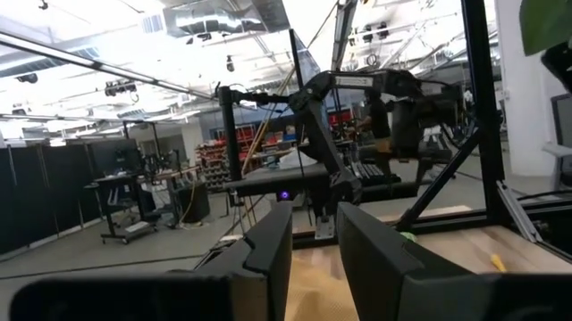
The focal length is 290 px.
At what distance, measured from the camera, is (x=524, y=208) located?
70.4cm

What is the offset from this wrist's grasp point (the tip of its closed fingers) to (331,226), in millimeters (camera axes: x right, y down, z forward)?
(109, 160, 703)

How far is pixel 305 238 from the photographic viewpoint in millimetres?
776

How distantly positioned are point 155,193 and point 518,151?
504.1cm

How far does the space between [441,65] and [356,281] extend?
5649 millimetres

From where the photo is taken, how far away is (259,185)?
115.7 centimetres

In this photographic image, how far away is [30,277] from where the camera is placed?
10.283 feet

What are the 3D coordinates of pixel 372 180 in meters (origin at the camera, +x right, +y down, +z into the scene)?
(0.302, 0.062, 1.045)

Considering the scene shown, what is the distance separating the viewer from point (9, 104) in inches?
174.36

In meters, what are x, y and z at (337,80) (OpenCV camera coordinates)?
(0.118, -0.200, 0.699)

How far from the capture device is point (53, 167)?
4.292 metres

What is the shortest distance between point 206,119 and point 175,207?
1781mm

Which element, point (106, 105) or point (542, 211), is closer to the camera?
point (542, 211)

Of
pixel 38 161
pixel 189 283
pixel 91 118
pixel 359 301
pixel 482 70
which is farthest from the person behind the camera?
pixel 91 118

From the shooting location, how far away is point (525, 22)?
0.304ft

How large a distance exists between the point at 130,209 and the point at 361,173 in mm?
4345

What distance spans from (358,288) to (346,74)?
0.663 meters

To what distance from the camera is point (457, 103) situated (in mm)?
592

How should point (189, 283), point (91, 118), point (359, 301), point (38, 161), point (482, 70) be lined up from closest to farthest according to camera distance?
point (189, 283), point (359, 301), point (482, 70), point (38, 161), point (91, 118)

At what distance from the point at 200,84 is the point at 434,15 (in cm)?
407.0

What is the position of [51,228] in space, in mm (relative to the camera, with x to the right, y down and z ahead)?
(-3471, 959, 4186)

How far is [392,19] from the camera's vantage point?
15.352 ft

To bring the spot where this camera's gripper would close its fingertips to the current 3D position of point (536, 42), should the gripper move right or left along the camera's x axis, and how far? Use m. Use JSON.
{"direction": "right", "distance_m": 0.070}

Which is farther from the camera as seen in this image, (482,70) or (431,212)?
(431,212)

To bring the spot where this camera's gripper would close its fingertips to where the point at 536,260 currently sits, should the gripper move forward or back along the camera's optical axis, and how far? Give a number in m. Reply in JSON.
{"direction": "forward", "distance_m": 0.407}

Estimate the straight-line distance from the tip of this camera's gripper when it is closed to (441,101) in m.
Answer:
0.581

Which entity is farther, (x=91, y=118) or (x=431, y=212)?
(x=91, y=118)
